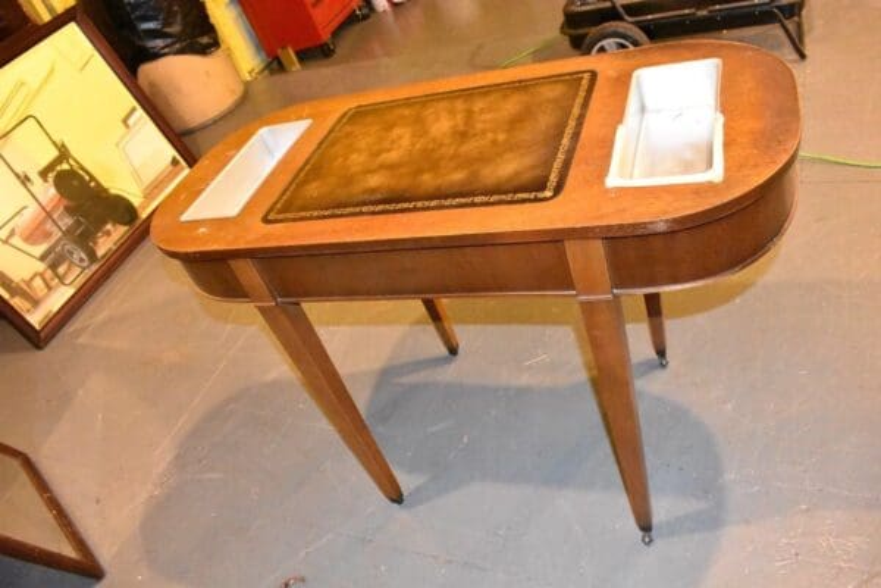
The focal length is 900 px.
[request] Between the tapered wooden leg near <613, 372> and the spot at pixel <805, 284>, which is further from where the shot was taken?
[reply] the spot at pixel <805, 284>
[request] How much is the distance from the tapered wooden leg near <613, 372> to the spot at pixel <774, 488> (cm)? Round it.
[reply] ~57 cm
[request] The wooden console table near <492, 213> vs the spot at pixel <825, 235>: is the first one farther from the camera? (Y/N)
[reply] N
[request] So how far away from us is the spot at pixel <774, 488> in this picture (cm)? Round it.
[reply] ~183 cm
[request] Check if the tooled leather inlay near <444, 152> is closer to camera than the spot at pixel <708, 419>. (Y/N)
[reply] Y
